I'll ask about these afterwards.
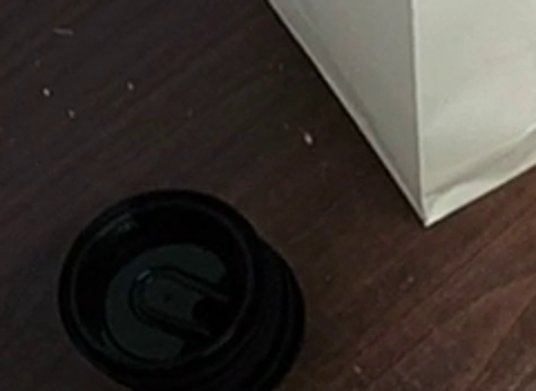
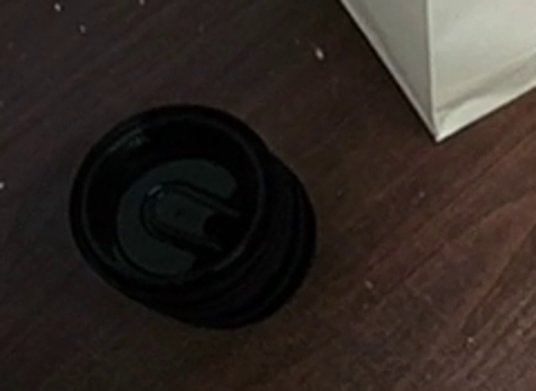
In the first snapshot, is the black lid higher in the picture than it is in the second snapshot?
no

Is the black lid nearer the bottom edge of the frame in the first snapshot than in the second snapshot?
yes

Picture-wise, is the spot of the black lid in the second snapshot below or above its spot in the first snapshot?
above

